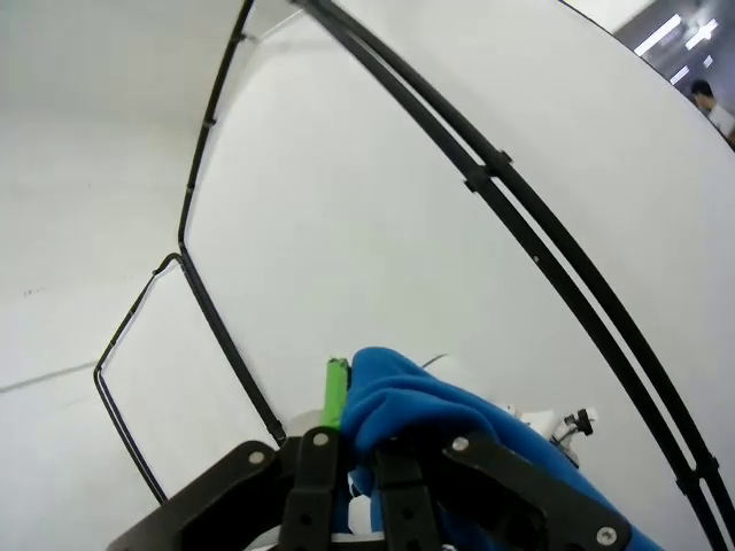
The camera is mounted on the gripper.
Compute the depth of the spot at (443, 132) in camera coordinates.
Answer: 53.5 cm
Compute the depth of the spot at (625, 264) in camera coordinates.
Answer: 67.2 cm
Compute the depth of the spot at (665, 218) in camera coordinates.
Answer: 62.4 cm
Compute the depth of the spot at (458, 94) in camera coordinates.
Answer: 76.5 cm
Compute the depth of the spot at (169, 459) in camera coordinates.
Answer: 149.0 cm
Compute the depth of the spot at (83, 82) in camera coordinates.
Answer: 258.3 cm
